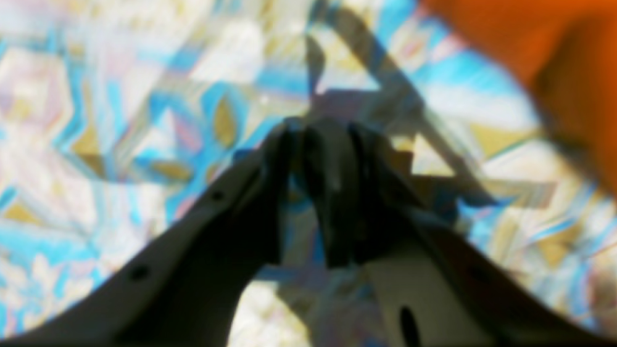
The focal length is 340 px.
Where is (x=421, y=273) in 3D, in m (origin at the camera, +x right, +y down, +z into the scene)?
(0.024, 0.022, 0.071)

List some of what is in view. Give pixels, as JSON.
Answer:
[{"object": "T-shirt", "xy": [596, 65]}]

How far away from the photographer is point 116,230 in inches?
5.22

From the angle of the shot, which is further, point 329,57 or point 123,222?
point 123,222

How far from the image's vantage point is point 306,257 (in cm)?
13.0

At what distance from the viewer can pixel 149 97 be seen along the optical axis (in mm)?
107

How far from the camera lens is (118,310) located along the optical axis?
56 mm

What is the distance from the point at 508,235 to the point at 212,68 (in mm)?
115

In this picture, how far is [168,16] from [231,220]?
2.41 inches

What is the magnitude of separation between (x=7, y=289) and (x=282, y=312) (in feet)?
0.414

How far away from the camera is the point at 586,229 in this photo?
113mm

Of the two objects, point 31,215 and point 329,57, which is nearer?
point 329,57

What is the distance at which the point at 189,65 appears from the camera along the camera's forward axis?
101mm

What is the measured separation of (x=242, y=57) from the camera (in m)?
0.098

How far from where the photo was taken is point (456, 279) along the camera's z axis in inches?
2.43

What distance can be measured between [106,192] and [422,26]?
0.121m

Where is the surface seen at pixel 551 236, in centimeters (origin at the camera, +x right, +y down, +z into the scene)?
(8.6, 2.2, 11.6)
